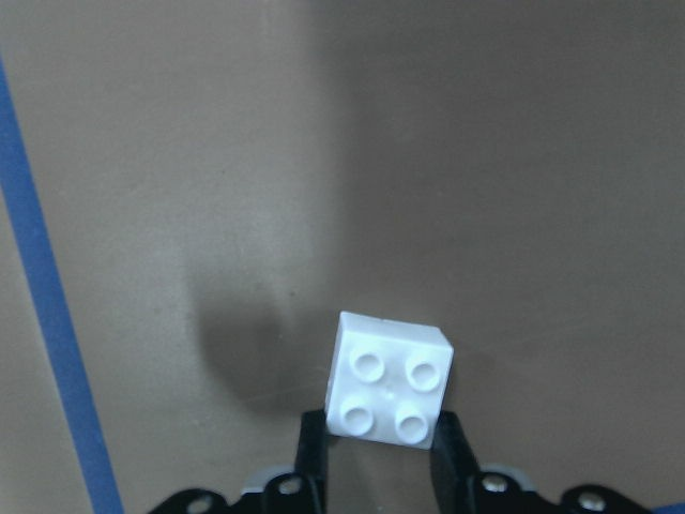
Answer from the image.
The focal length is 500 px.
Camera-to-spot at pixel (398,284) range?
16.2cm

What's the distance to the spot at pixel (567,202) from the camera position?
15.9cm

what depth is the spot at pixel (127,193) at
15.5cm

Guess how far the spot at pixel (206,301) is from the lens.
16.2cm

